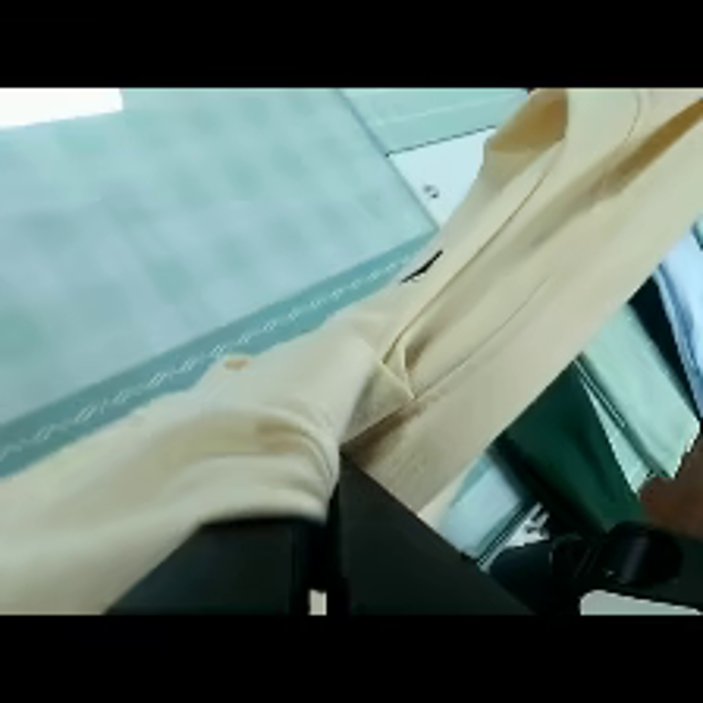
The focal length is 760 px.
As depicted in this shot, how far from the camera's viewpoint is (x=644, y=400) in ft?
2.63

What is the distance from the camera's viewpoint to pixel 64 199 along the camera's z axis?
60.6 centimetres

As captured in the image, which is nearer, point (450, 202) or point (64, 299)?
point (64, 299)

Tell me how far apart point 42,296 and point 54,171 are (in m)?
0.12

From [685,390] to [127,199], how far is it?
641 millimetres

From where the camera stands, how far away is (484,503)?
74.0 centimetres

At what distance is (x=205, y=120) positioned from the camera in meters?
0.73

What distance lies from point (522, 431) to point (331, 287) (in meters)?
0.24

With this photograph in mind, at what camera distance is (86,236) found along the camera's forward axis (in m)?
0.61

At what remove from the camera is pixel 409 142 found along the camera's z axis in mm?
911

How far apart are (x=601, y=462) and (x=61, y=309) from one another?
54.8 centimetres

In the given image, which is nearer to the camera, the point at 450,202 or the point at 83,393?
the point at 83,393

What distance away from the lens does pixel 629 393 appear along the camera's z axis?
789mm

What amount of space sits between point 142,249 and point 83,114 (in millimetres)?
127

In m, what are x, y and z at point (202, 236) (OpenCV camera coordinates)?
(-0.112, -0.114, 0.675)

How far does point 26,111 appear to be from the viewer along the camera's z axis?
0.61 meters

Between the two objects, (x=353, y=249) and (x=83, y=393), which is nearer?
(x=83, y=393)

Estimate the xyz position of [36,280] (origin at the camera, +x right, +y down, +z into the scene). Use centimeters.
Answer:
(-21.9, -6.3, 56.7)

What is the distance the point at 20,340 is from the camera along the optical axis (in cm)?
53.9

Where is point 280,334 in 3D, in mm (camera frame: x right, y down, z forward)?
(-42, -27, 680)

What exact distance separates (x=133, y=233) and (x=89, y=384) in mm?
151
